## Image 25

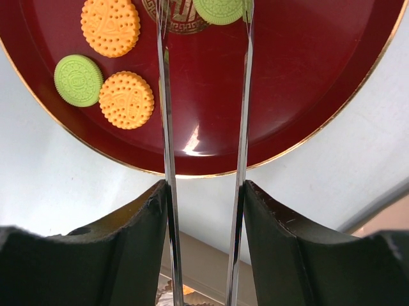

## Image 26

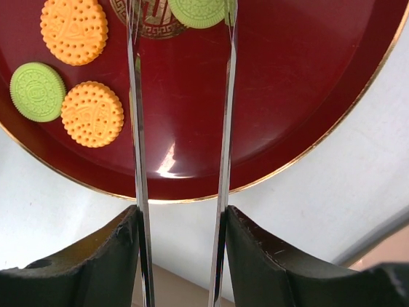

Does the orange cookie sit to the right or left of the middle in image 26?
left

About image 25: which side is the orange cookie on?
left

